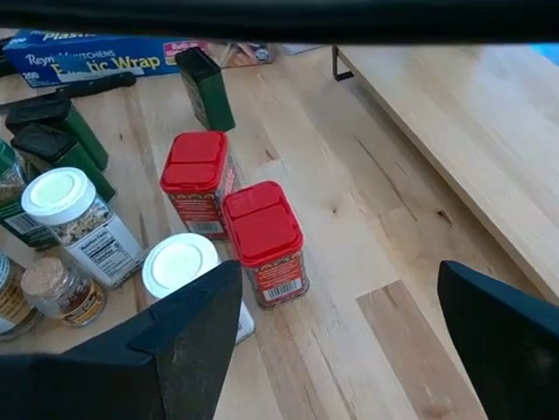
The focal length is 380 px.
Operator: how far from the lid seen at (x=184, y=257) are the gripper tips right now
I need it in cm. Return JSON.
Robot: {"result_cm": 14.0}
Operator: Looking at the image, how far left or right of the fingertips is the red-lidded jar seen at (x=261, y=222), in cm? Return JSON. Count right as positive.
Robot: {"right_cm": -4.3}
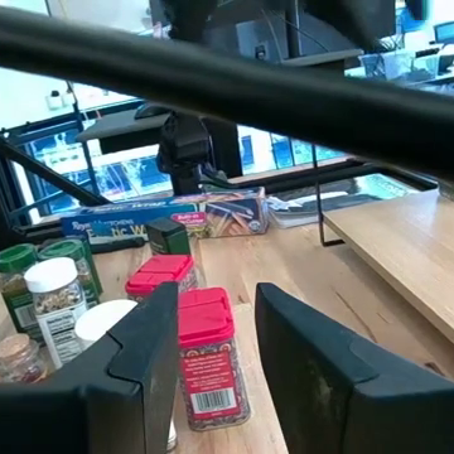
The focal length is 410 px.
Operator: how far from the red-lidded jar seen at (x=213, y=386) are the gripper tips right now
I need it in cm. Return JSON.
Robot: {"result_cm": 19.5}
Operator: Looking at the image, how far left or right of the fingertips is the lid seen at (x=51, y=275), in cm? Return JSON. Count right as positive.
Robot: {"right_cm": -12.1}
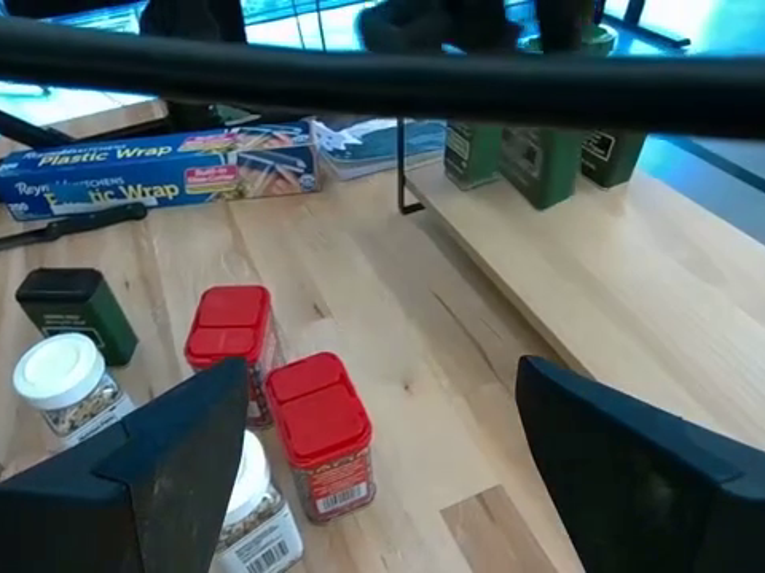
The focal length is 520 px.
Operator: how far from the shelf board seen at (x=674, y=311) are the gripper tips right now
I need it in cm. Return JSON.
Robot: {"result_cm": 33.3}
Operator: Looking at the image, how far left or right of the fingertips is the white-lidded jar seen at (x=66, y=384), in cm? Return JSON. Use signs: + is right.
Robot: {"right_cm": -15.5}
